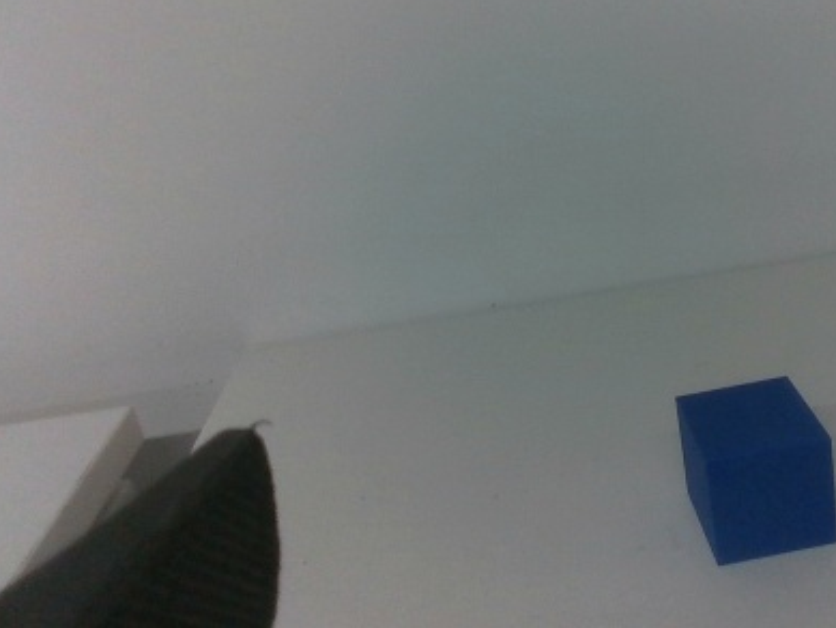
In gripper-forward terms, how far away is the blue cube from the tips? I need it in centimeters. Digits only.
22.6

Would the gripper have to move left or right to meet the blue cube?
right

